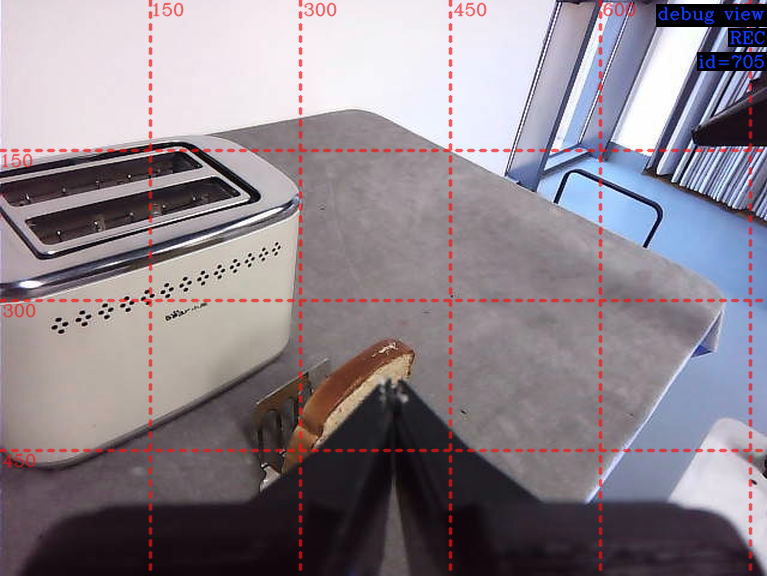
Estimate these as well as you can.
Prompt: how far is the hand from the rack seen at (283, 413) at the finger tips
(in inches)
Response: Approximately 14 inches.

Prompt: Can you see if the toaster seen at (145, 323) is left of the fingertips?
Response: Yes.

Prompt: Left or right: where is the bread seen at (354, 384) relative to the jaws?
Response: Left.

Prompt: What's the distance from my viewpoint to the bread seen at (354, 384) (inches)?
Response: Approximately 13 inches.

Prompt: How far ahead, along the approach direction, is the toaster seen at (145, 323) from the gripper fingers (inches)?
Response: Approximately 9 inches.

